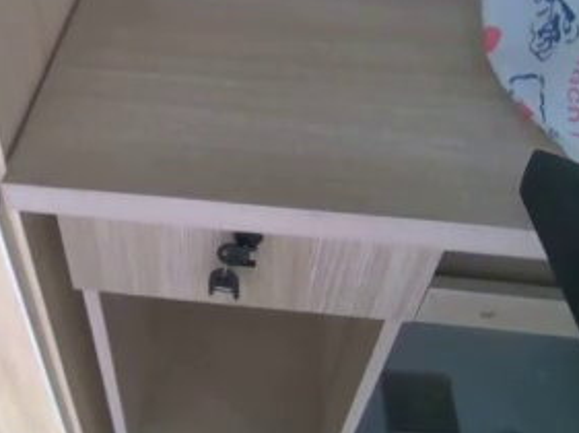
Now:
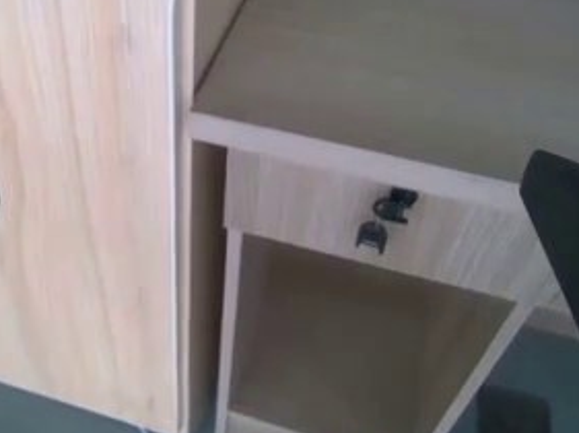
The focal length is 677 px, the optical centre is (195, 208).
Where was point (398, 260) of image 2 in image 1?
[258, 298]
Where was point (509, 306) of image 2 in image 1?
[379, 323]
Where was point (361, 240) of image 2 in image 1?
[214, 287]
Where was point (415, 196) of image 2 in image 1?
[259, 238]
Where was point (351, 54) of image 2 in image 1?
[176, 89]
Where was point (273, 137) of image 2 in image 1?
[97, 197]
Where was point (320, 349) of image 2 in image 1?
[219, 371]
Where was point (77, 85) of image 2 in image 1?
out of view
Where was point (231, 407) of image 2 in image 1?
out of view
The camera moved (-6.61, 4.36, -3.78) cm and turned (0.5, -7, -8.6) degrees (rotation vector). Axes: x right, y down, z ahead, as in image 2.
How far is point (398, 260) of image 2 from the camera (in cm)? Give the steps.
Same point in image 1: (258, 298)
Lens distortion: small
Without the rotation = (258, 298) rotated by (-0.5, 7, 8.6) degrees = (328, 321)
Disparity in x = 328 − 398 = -70 px
Pixels from centre = 328 − 195 = 133 px
Depth = (focal length × move right − pixels from centre × move ahead) ÷ disparity = (677 × (-6.61) − 133 × (-3.78)) ÷ (-70) = (-4474.97 − (-502.74)) ÷ (-70) = -3972.23 ÷ (-70) = 56.7 cm
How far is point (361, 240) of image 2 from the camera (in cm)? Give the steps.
Same point in image 1: (214, 287)
Lens distortion: small
Without the rotation = (214, 287) rotated by (-0.5, 7, 8.6) degrees = (285, 302)
Disparity in x = 285 − 361 = -76 px
Pixels from centre = 285 − 195 = 90 px
Depth = (focal length × move right − pixels from centre × move ahead) ÷ disparity = (677 × (-6.61) − 90 × (-3.78)) ÷ (-76) = (-4474.97 − (-340.2)) ÷ (-76) = -4134.77 ÷ (-76) = 54.4 cm
